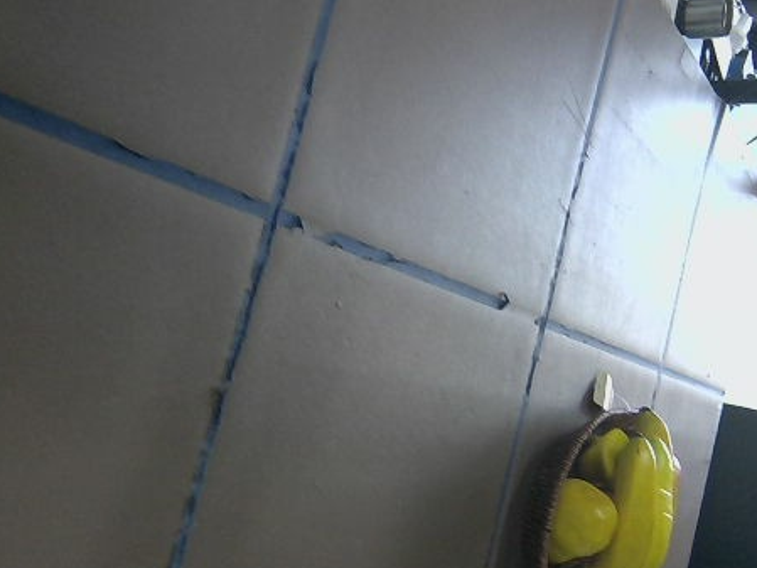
Measure the width of the round yellow lemon-like fruit at [584, 519] from the image. Tell me briefly.
The round yellow lemon-like fruit at [584, 519] has a width of 6.0 cm.
What's the distance to the round yellow lemon-like fruit at [584, 519] from the camera position? Tell me briefly.
The round yellow lemon-like fruit at [584, 519] has a depth from the camera of 74.9 cm.
